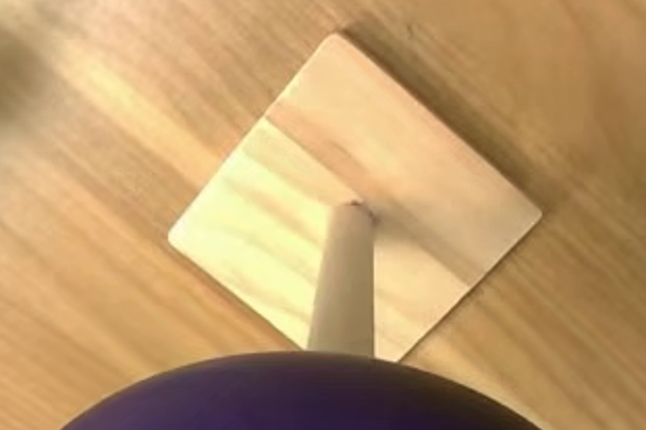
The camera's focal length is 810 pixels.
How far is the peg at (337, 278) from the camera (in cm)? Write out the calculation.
Actual span ≈ 1.3 cm
Edges: (318, 278), (372, 279)
Apparent span = √((372 − 318)² + (279 − 278)²) = 54 px
Distance = focal length × actual span ÷ apparent span = 810 × 1.3 ÷ 54 = 19.5 cm
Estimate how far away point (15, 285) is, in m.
0.29
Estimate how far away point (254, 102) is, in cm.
25.8
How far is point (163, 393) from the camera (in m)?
0.08
